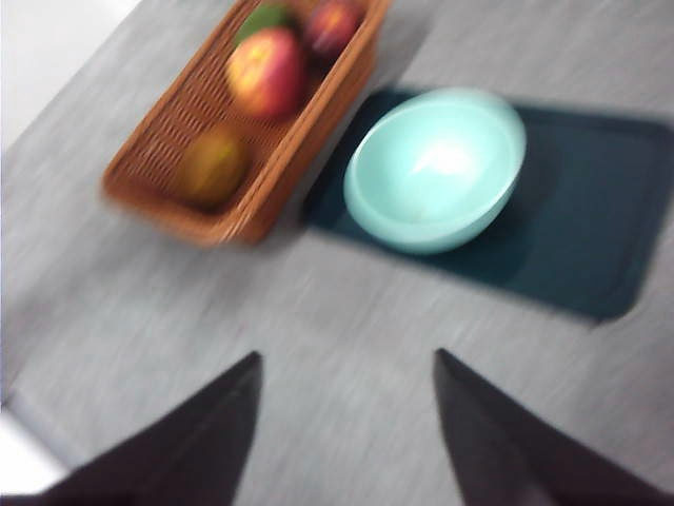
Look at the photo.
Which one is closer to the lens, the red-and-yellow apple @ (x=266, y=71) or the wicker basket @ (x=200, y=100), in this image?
The red-and-yellow apple is closer to the camera.

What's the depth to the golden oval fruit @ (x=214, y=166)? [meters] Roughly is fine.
I'd say 0.43 m.

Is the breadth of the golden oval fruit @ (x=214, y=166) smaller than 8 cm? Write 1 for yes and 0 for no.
1

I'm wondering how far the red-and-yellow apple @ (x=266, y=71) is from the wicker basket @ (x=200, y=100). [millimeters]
Around 109 mm, point to point.

